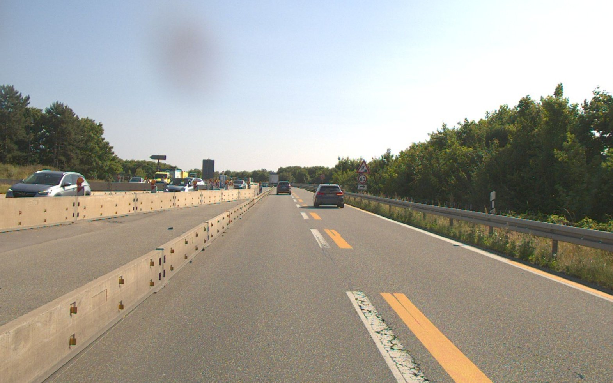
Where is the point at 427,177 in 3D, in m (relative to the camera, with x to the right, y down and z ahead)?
(7.67, -0.86, 39.89)

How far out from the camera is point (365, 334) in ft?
20.9

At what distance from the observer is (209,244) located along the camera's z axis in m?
14.8

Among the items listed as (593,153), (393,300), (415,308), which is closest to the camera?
(415,308)

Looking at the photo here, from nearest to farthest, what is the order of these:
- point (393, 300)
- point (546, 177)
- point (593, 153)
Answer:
point (393, 300), point (593, 153), point (546, 177)

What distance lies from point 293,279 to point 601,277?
508cm

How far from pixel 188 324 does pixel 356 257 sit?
21.6ft

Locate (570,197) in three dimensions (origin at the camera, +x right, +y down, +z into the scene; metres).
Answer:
(8.40, 0.17, 20.14)

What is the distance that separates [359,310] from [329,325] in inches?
30.1

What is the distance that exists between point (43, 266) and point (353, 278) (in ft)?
17.2

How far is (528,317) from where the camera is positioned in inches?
288

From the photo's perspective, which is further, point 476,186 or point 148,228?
point 476,186

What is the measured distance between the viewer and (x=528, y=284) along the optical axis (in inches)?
383

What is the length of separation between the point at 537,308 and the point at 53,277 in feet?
22.9

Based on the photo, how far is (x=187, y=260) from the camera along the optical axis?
11.4m

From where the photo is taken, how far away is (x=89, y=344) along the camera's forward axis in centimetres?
558

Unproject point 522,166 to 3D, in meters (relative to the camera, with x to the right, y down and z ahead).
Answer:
(9.33, -1.02, 27.25)

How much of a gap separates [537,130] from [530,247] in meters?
14.6

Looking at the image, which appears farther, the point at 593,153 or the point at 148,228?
the point at 593,153

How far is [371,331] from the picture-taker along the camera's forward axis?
21.2ft

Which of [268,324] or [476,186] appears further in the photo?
[476,186]

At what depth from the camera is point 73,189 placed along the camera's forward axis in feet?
83.3

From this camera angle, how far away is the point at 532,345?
238 inches
